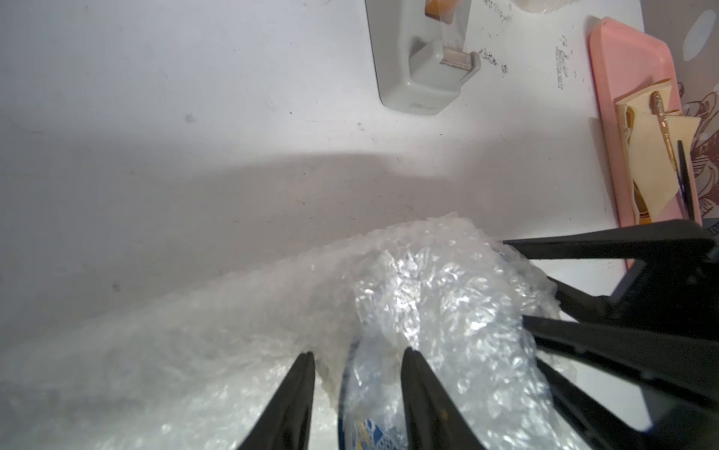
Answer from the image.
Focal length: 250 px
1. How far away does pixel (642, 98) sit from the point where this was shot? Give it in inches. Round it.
14 in
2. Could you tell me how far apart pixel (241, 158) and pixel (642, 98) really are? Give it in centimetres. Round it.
54 cm
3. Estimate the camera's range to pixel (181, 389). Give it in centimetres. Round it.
11 cm
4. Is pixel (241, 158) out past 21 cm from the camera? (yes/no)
no
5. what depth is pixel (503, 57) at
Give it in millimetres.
232 mm
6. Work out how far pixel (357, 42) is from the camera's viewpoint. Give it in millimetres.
159 mm
